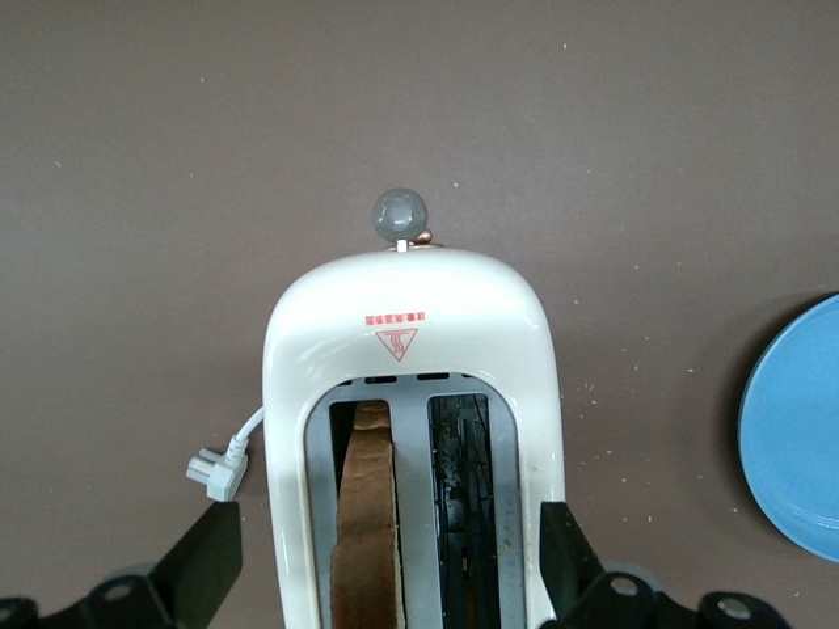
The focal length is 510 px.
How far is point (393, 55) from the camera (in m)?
0.352
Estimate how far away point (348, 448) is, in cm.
20.9
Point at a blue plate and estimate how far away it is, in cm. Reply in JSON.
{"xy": [791, 402], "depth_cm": 36.0}
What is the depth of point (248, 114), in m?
0.359
